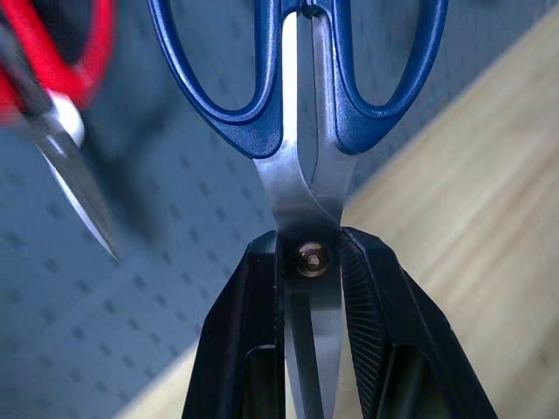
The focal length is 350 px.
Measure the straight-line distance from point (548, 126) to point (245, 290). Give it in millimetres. 348mm.
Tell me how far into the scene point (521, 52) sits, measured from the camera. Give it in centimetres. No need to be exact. 38cm.
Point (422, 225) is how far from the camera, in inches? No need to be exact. 11in.
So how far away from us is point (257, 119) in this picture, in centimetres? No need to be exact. 8cm.
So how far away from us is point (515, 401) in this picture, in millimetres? 186mm.
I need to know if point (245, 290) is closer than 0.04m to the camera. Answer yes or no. No.
